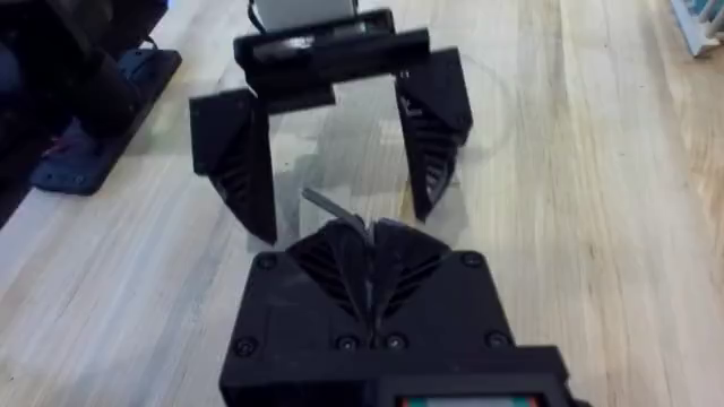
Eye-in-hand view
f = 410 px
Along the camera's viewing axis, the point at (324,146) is 39.2cm out.
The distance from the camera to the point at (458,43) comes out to 45.5cm.
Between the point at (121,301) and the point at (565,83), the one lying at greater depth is the point at (565,83).
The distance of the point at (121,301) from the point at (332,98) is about 23.0cm.
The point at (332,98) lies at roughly 27.4cm from the camera.
